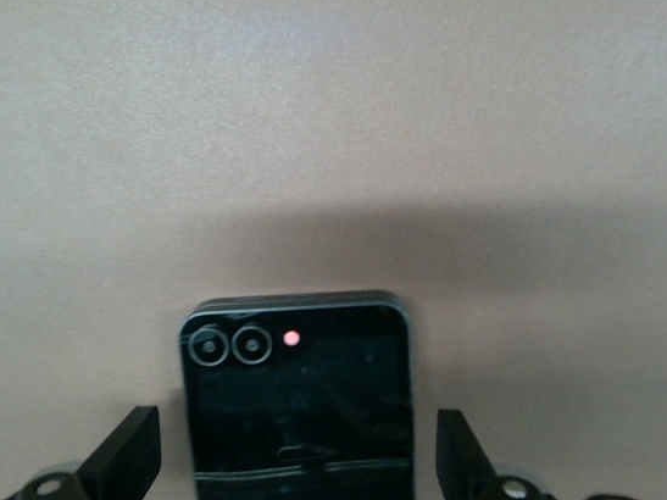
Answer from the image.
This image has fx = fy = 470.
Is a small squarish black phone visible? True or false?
True.
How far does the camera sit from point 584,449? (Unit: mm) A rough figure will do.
Roughly 164mm.
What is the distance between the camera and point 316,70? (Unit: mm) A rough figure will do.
Roughly 145mm.
